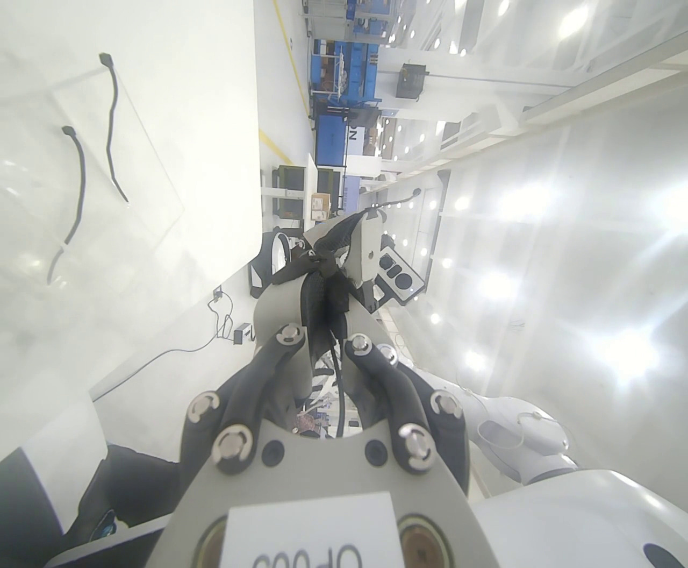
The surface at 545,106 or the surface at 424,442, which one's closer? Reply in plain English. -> When the surface at 424,442 and the surface at 545,106 are compared by distance to the camera, the closer is the surface at 424,442.
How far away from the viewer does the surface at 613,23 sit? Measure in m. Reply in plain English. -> Seen from the camera, the surface at 613,23 lies at a depth of 3.26 meters.
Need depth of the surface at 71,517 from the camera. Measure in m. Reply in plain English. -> The distance between the lens and the surface at 71,517 is 0.47 meters.
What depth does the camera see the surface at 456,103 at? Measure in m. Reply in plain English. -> In this image, the depth of the surface at 456,103 is roughly 4.85 meters.
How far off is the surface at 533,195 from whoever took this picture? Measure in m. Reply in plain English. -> The distance from the camera to the surface at 533,195 is 4.13 meters.
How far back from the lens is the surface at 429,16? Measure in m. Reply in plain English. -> Along the camera's viewing axis, the surface at 429,16 is 4.34 meters out.
